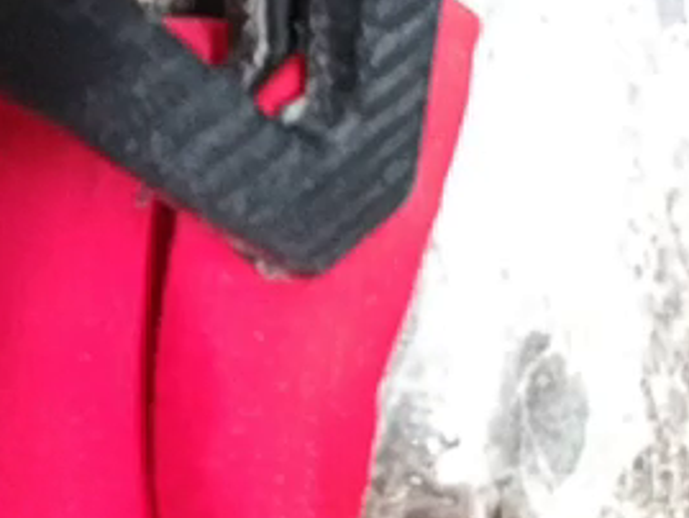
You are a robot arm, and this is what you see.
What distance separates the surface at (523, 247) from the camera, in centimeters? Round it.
10 centimeters.
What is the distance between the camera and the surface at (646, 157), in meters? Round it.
0.10 meters.
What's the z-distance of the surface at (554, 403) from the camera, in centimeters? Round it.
10 centimeters.
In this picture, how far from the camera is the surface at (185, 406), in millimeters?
90 millimeters.
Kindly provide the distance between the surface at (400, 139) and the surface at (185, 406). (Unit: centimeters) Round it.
4 centimeters.
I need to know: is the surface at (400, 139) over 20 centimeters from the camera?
No.
